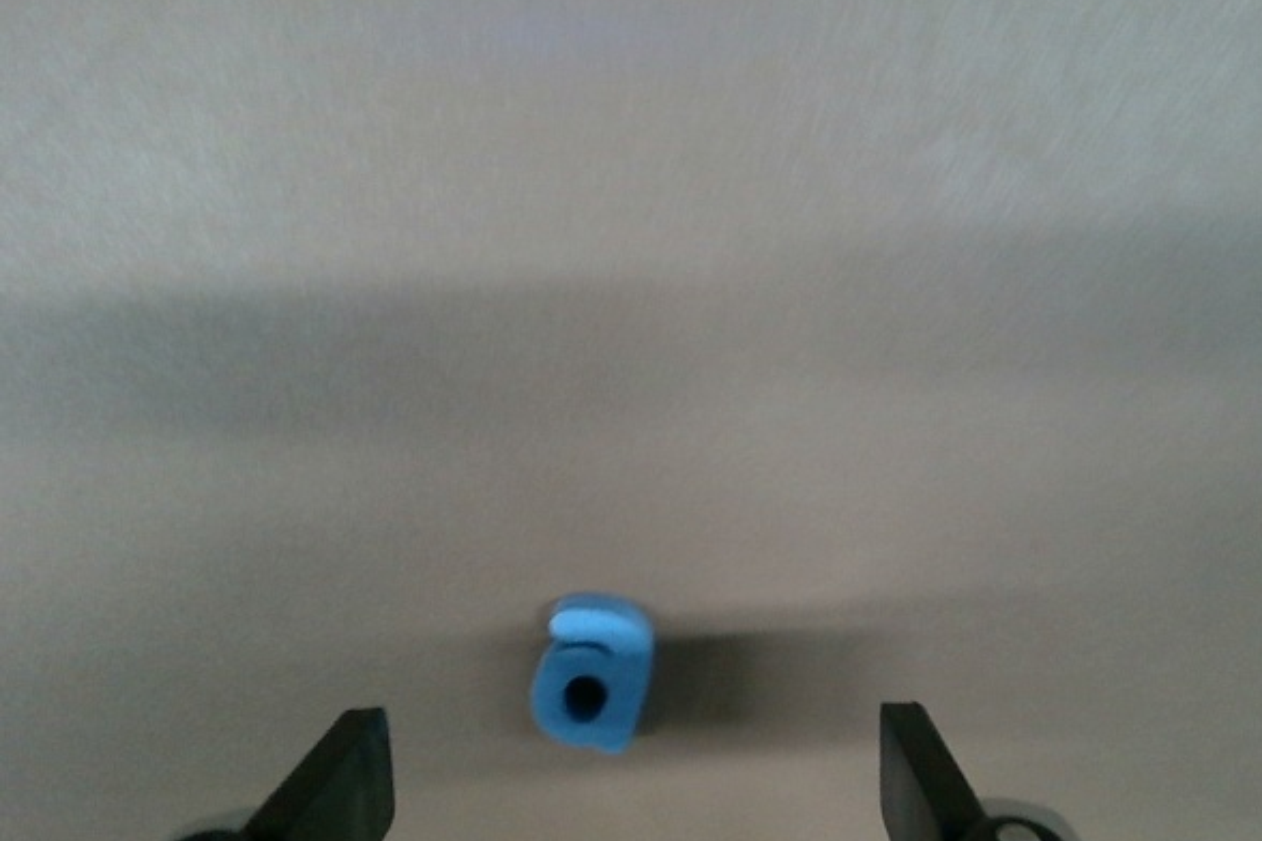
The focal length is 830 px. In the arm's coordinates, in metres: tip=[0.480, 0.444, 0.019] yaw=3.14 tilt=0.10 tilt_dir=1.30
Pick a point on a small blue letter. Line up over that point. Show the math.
Small blue letter: at (591, 676)
Spot straight below the gripper: (642, 680)
Offset right in the image ≈ -0.012 m
Offset up in the image ≈ -0.001 m
Image right, in the arm's axes = (cos(yaw), sin(yaw)) = (cos(3.14), sin(3.14)) = (-1.000, 0.002)
Image up, in the arm's axes = (-sin(yaw), cos(yaw)) = (-0.002, -1.000)
Move = offset right × image right + offset up × image up = -0.012 × (-1.000, 0.002) + (-0.001) × (-0.002, -1.000) = (0.012, 0.001) m
New position = tip + move = (0.480, 0.444) + (0.012, 0.001) = (0.492, 0.445) m
Distance to move = √(0.012² + 0.001²) = 0.012 m
Lined up before moving (within 0.02 m)? 0.012 < 0.02, so yes
